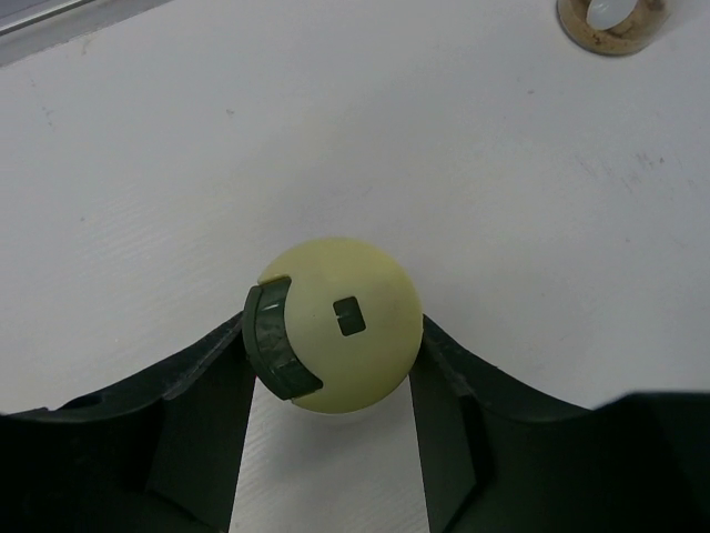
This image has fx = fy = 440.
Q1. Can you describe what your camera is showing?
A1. Two dark gripper fingers hold a round, pale yellow object with dark green markings above a slightly scuffed white surface, with a tan ring-shaped object near the top right corner.

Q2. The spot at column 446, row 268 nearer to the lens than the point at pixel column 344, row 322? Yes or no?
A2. No.

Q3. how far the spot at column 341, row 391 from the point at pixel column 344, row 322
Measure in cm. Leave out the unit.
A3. 1.8

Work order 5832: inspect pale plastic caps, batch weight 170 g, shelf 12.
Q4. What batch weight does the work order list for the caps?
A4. The work order lists a batch weight of 170 g.

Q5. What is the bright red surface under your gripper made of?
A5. The surface is white, not red; its material isn't clear.

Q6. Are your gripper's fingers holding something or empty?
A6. They are closed around a round object, holding it between them.

